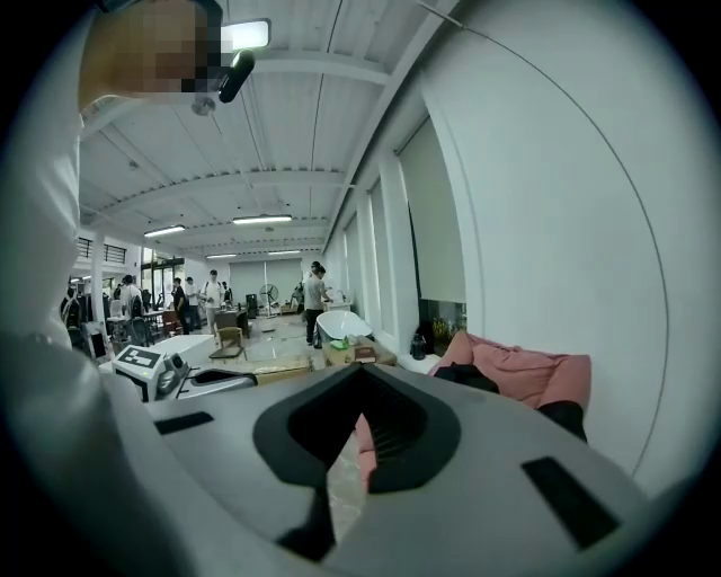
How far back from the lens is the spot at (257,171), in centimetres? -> 209.9 cm
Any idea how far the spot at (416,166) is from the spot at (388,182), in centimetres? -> 33.1 cm
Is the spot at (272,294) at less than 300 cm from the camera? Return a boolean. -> false
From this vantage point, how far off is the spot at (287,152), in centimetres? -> 185.4 cm
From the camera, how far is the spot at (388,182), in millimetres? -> 1621 mm
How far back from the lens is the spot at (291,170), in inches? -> 88.9 in
